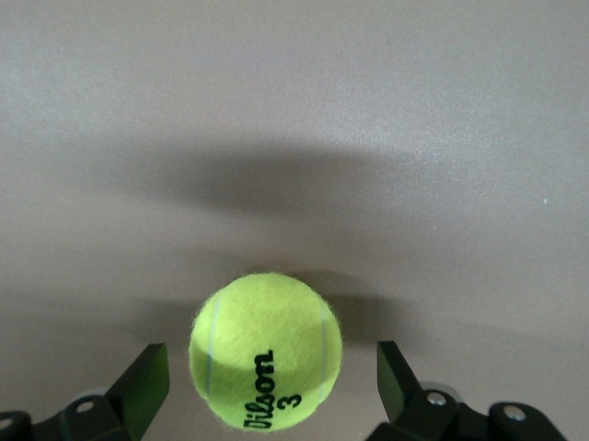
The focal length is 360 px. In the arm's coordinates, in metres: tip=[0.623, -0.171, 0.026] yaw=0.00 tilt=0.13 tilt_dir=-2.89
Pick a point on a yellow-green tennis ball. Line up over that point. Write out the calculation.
Yellow-green tennis ball: pixel (264, 353)
Where the gripper would land: (273, 351)
Gap right in the image ≈ 0.002 m
Gap up in the image ≈ 0.016 m
Image right, in the arm's axes = (cos(yaw), sin(yaw)) = (cos(0.00), sin(0.00)) = (1.000, 0.000)
Image up, in the arm's axes = (-sin(yaw), cos(yaw)) = (0.000, 1.000)
Move = gap right · image right + gap up · image up = 0.002 · (1.000, 0.000) + 0.016 · (0.000, 1.000) = (0.002, 0.016) m
Goal = tip + move = (0.623, -0.171) + (0.002, 0.016) = (0.625, -0.155) m
Length of the move = √(0.002² + 0.016²) = 0.016 m
Lined up to begin with (within 0.02 m)? 0.016 < 0.02, so yes
